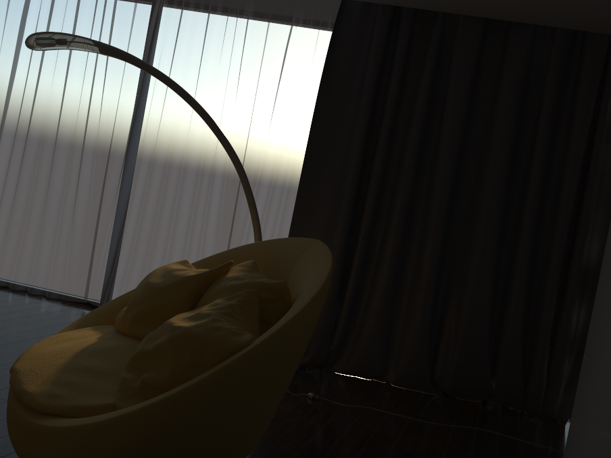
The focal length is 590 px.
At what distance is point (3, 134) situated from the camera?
5.04 meters

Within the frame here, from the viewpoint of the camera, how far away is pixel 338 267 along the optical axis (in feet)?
13.1

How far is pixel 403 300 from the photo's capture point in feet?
13.3

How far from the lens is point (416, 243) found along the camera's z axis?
4006mm

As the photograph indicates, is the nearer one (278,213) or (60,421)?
(60,421)

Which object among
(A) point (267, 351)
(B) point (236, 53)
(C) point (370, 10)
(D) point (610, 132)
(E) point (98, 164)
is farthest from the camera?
(E) point (98, 164)

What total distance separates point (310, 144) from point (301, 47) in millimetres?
889

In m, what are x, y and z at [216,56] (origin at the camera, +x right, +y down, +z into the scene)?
(-0.68, -1.33, 4.67)

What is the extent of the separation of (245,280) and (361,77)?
2.08 meters

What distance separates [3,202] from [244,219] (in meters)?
2.02

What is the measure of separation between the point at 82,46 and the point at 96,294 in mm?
2326

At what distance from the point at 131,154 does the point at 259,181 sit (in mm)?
1067

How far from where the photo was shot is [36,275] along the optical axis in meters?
4.99

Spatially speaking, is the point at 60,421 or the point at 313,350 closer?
the point at 60,421

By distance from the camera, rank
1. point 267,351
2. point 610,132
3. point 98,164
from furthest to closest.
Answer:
point 98,164
point 610,132
point 267,351

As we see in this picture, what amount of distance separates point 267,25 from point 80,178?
1.89m

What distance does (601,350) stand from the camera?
2290 millimetres

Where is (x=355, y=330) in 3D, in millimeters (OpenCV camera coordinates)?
(348, 712, 4152)

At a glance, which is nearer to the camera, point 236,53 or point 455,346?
point 455,346

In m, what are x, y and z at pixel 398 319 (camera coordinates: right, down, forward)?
(0.64, 0.63, 4.07)

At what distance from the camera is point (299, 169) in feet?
14.7

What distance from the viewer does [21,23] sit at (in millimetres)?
4972

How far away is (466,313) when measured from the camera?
12.6 feet
